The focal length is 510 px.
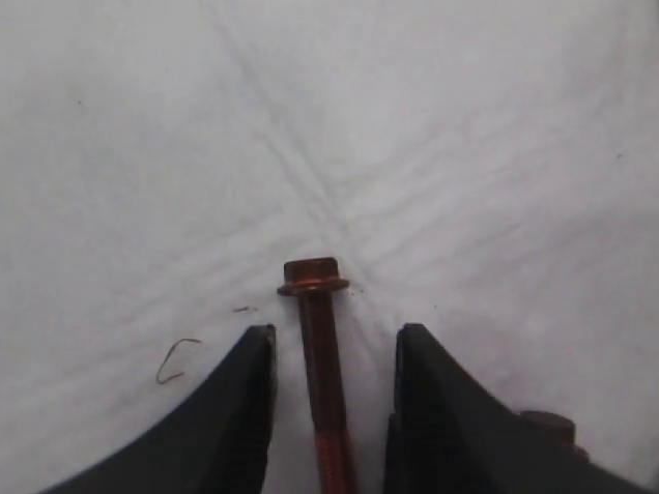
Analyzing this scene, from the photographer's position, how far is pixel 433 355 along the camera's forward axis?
4.19 inches

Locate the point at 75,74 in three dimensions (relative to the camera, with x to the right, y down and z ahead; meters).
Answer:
(-0.079, -0.053, 0.157)

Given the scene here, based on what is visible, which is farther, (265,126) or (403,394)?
(265,126)

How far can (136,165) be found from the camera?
15.4 centimetres

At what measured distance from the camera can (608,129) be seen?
148 mm

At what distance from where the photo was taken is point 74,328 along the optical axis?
0.497 ft

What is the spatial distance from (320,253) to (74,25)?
0.105 metres

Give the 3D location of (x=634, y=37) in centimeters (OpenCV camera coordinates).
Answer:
(9.0, -6.2, 14.9)

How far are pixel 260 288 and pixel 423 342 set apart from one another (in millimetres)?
55

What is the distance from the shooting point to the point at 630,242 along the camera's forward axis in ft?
0.478

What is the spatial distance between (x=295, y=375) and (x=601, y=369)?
0.086 m

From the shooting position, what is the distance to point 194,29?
156 millimetres

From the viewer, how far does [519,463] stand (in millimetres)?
71

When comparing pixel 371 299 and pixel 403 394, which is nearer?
pixel 403 394

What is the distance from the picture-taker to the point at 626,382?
14.4cm

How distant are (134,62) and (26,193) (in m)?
0.051

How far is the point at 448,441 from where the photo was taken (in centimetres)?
8.6

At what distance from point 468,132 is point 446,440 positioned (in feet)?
0.308

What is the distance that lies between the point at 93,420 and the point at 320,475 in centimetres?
6.7

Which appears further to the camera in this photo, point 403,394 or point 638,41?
point 638,41

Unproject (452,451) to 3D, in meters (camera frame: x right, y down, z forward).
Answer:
(0.020, 0.033, 0.084)
